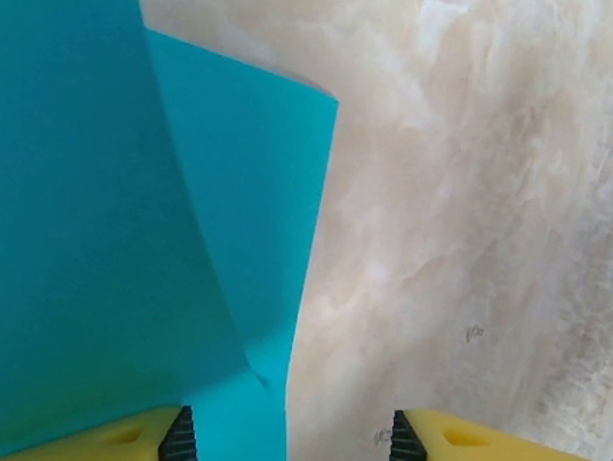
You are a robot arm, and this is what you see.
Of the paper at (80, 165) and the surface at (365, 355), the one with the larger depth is the surface at (365, 355).
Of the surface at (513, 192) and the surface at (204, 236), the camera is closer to the surface at (204, 236).
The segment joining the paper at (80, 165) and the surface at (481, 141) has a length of 12.2 cm.
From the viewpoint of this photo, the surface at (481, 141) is 16.2 cm away.
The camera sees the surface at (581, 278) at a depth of 28.6 cm.
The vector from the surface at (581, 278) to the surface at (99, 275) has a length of 26.7 cm.
